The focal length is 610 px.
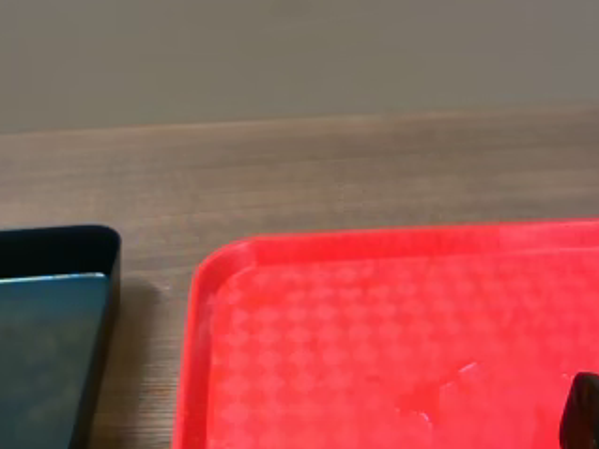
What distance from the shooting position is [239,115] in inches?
23.97

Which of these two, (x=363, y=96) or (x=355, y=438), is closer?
(x=355, y=438)

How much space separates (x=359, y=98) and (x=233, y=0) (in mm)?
156

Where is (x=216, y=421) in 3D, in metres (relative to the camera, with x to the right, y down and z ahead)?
(-0.041, 0.096, 0.299)

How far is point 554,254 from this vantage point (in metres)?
0.408

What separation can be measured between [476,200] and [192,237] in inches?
8.49

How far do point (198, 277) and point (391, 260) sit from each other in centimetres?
12.6

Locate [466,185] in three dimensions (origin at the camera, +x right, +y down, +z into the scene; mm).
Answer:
(131, -32, 493)

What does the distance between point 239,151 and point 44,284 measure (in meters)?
0.226

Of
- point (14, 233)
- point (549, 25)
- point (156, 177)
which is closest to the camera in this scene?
point (14, 233)

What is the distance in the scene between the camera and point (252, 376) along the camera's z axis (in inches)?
12.73

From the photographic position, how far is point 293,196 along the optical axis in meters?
0.484

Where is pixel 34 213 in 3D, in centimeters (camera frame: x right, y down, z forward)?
(-21.1, -0.9, 47.2)

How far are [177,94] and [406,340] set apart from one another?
36.3 cm

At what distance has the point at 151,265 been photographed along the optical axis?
409 mm

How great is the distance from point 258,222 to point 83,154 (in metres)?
0.212

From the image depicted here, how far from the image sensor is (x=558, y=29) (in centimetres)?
58.3

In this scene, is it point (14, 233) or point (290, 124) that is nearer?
point (14, 233)

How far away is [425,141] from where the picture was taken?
0.561 meters

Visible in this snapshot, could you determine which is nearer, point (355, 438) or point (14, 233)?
point (355, 438)

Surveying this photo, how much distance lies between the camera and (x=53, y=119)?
1.969 feet

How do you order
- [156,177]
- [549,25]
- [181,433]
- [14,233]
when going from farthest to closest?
[549,25], [156,177], [14,233], [181,433]

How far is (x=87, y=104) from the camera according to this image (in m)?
0.593
